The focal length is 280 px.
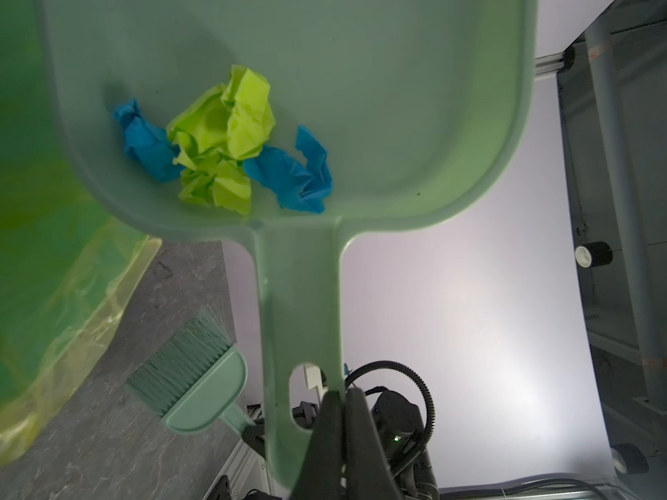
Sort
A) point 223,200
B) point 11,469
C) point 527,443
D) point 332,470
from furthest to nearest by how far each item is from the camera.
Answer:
point 527,443
point 11,469
point 223,200
point 332,470

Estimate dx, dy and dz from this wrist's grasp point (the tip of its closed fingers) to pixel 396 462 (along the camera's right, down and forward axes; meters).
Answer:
(0.081, 0.208, 0.274)

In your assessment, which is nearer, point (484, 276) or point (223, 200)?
point (223, 200)

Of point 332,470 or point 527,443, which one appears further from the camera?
point 527,443

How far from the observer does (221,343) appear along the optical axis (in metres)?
0.373

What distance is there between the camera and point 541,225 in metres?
0.749

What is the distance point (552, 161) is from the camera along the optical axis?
0.738m

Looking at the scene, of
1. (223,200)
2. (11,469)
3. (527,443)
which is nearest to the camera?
(223,200)

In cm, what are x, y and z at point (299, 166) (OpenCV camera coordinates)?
(-1.3, -3.1, 11.2)

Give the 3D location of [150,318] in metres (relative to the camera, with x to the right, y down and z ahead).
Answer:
(-0.312, 0.109, 0.484)

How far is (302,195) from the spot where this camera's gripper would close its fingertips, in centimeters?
7.3

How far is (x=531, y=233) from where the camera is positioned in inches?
29.62

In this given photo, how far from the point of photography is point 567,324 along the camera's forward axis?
75.3cm

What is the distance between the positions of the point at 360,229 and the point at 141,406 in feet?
1.702

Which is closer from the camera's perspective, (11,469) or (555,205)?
(11,469)

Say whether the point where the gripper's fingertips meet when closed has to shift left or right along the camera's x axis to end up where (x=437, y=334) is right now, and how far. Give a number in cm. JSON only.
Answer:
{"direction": "right", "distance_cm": 29.1}

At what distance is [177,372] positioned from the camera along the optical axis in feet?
1.199

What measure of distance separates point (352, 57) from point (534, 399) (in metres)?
0.962

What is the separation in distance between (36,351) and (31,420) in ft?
0.067

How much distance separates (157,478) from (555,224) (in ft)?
3.294

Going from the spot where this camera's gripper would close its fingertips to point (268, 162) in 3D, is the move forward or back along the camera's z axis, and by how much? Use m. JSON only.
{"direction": "forward", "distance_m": 0.018}

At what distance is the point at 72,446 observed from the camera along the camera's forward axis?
33.9cm

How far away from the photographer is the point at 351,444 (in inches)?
2.90

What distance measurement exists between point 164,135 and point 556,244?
92.1cm

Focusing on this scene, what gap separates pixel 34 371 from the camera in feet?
0.309

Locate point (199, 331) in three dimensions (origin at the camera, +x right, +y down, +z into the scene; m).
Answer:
(-0.174, 0.098, 0.368)

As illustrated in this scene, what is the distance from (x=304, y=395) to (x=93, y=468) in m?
0.351
